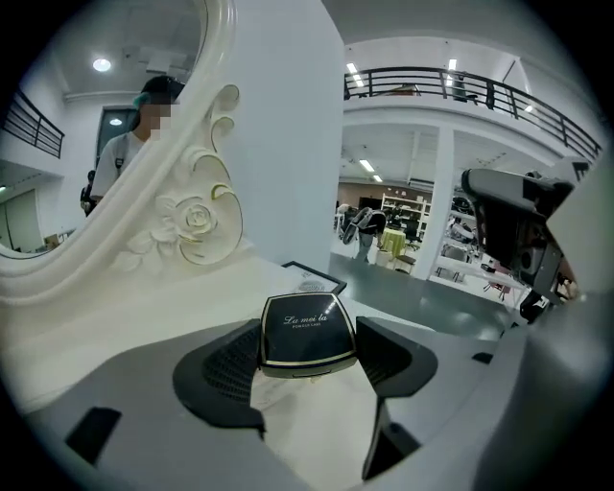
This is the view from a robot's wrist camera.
the black compact at [307, 331] distance to camera (m)	0.095
distance from camera to the point at [305, 156] (m)	0.416
distance from camera to the point at [327, 161] (m)	0.541
estimated depth of the point at [241, 355] (m)	0.074
depth reading for the point at [284, 202] (m)	0.399
the point at [254, 195] distance from lens (m)	0.306
